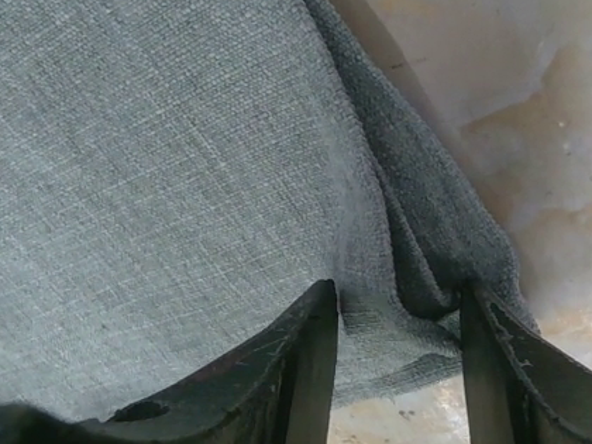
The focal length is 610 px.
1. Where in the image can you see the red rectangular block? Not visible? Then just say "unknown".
unknown
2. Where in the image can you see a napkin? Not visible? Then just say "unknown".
(71, 117)
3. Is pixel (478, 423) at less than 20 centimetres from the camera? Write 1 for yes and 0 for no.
1
